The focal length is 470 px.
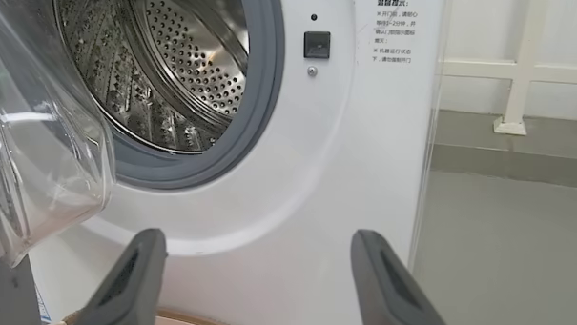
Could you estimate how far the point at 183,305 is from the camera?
55.0 cm

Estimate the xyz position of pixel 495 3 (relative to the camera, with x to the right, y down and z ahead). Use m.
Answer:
(0.461, -0.358, 1.097)

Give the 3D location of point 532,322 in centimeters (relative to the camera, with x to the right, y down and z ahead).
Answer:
(34.8, 23.0, 70.3)

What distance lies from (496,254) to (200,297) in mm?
554

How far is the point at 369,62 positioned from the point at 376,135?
59mm

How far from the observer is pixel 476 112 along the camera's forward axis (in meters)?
1.235

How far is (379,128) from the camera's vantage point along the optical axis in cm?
38.2

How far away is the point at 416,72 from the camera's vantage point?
1.166 ft

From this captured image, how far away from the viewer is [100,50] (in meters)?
0.694

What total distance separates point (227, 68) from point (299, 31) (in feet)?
1.313

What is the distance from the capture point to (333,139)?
407 millimetres

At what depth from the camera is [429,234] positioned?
89.8 centimetres

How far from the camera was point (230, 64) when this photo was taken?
0.764 meters

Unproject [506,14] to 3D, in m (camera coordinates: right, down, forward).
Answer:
(0.487, -0.333, 1.101)

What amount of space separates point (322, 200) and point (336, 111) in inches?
3.22

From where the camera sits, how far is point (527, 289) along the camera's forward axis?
2.510ft

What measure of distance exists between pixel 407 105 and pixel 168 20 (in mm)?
519
